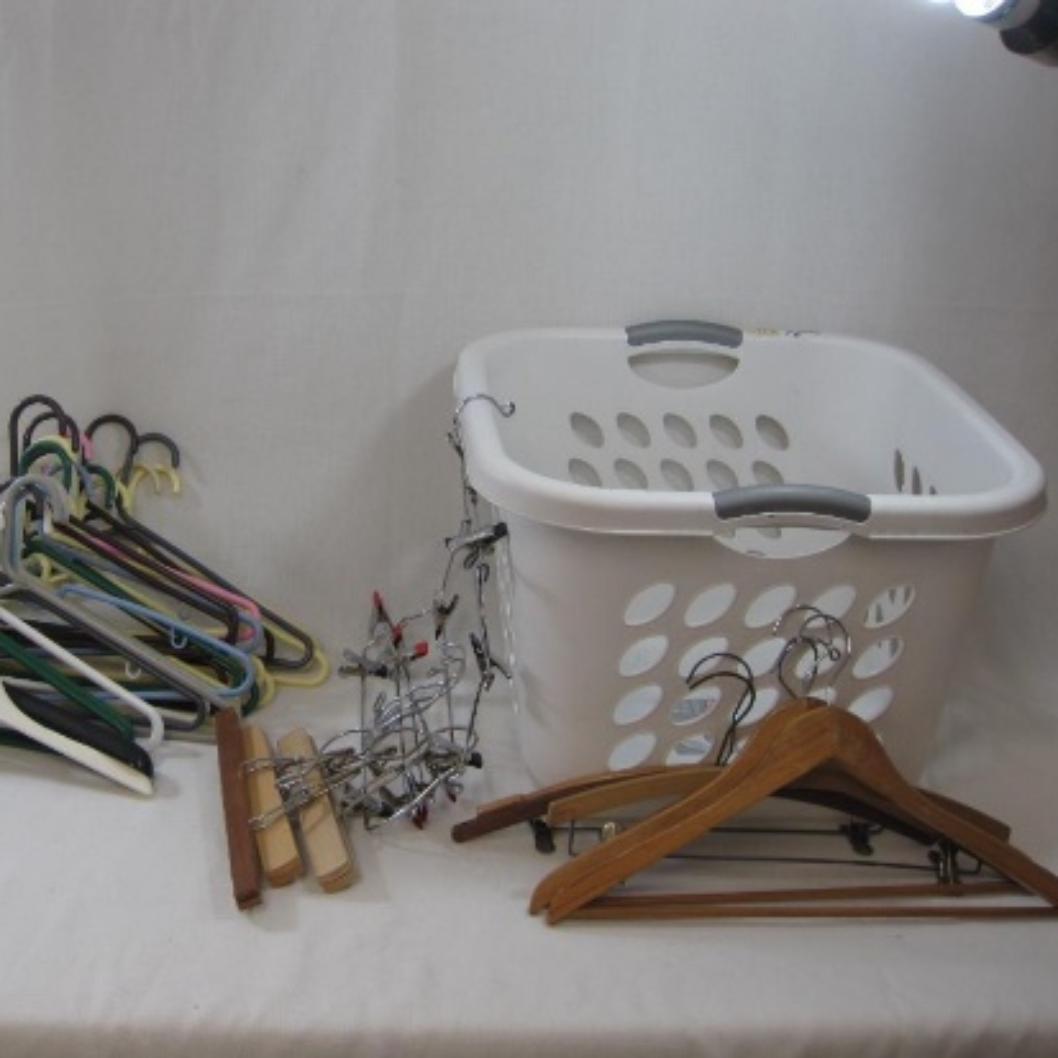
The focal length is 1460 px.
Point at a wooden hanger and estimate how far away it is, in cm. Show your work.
Pixel: (682, 785)
Endpoints: (462, 821), (1005, 826)
Apparent span = sqrt((1005 - 462)^2 + (826 - 821)^2) = 543 px
Physical span ≈ 44.6 cm
Depth = focal length * physical span / apparent span = 1460 * 44.6 / 543 = 119.9 cm
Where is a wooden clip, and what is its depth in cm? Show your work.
Pixel: (236, 810)
Endpoints: (226, 708), (247, 908)
Apparent span = sqrt((247 - 226)^2 + (908 - 708)^2) = 201 px
Physical span ≈ 17.1 cm
Depth = focal length * physical span / apparent span = 1460 * 17.1 / 201 = 124.2 cm
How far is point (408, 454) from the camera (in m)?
1.47
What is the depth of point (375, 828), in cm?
125.9
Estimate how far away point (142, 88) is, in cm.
134.2
